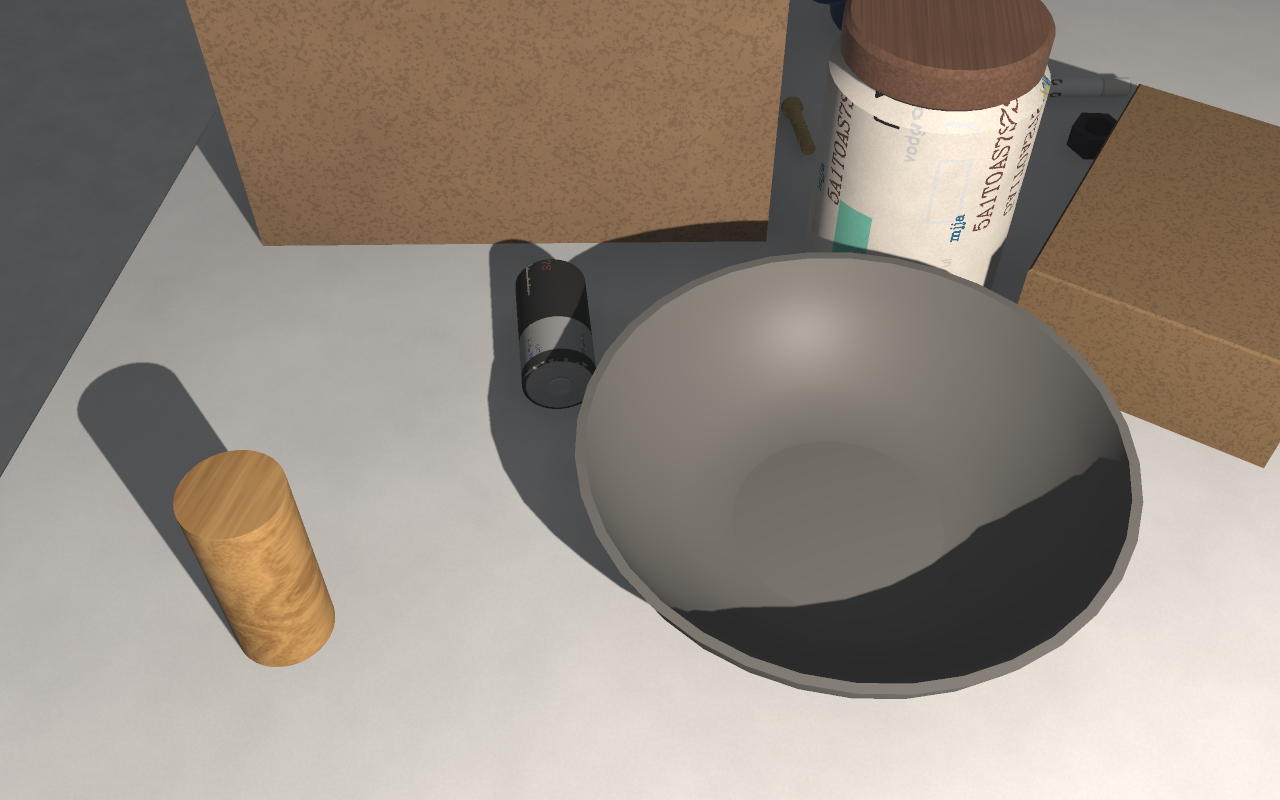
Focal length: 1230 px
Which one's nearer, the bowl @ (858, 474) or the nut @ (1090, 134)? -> Comparing how far the bowl @ (858, 474) and the nut @ (1090, 134) are from the camera, the nearer is the bowl.
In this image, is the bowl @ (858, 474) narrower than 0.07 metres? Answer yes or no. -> No
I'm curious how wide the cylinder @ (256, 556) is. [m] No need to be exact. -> To fit around the cylinder @ (256, 556), the fingers should spread 0.03 metres.
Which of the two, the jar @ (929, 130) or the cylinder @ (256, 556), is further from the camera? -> Measured from the camera, the farther of the jar @ (929, 130) and the cylinder @ (256, 556) is the jar.
